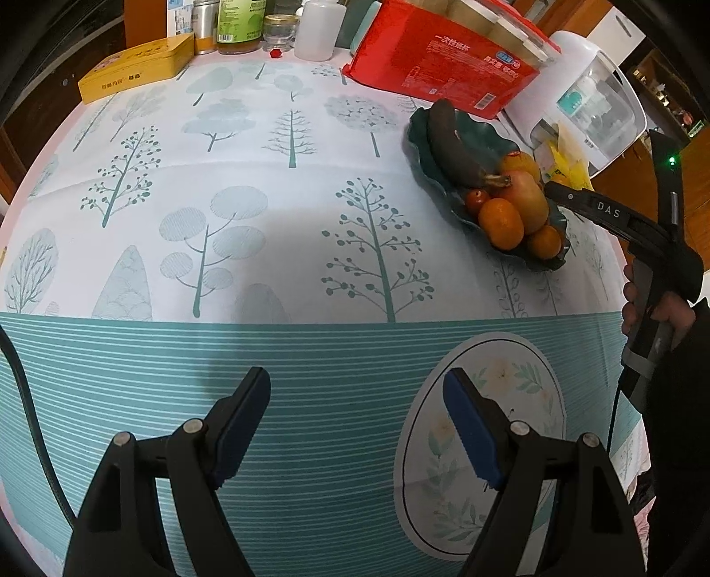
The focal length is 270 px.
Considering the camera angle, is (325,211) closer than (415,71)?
Yes

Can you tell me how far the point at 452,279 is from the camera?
212mm

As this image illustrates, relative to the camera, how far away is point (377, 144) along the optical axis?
24.4 cm

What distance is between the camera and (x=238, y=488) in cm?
12.2

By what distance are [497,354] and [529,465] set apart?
0.541ft

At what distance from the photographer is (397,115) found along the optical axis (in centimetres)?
27.9

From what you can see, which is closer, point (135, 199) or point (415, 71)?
point (135, 199)

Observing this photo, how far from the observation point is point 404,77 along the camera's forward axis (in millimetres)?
272

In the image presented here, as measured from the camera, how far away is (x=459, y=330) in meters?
0.20

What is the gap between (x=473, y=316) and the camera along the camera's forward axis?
20.6 centimetres

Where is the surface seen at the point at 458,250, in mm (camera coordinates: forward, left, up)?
(224, -92, 44)

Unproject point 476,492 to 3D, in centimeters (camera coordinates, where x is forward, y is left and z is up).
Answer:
(15.7, -9.5, -14.8)

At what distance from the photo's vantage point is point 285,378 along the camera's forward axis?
15.3 centimetres

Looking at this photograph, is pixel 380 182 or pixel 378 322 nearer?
pixel 378 322

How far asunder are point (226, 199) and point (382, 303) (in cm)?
14.0

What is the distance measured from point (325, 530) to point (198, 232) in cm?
21.7

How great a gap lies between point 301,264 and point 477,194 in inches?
6.79
